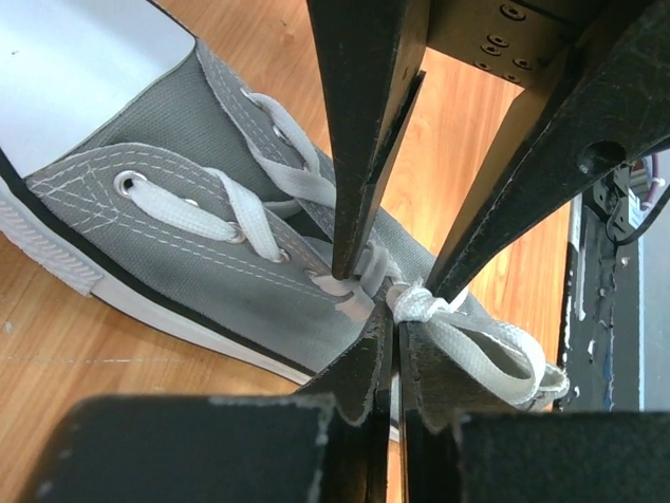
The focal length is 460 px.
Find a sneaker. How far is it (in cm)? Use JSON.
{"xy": [142, 169], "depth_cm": 13.2}
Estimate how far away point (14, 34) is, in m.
0.119
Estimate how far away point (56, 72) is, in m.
0.123
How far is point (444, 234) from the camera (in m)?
0.279
